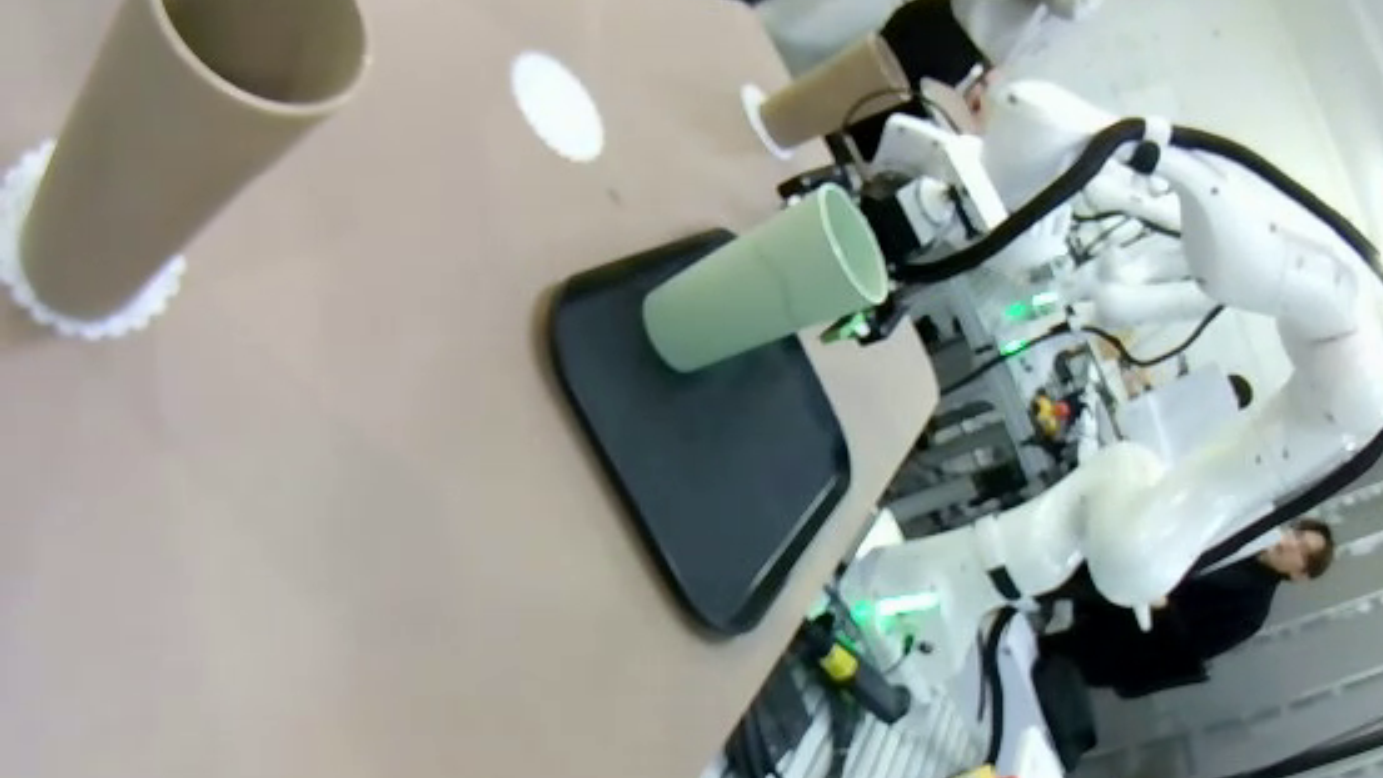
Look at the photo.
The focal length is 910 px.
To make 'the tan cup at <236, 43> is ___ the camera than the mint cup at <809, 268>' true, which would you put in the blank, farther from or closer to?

closer to

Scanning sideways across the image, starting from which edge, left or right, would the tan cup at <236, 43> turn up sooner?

left

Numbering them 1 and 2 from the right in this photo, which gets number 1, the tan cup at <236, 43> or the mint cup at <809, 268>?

the mint cup

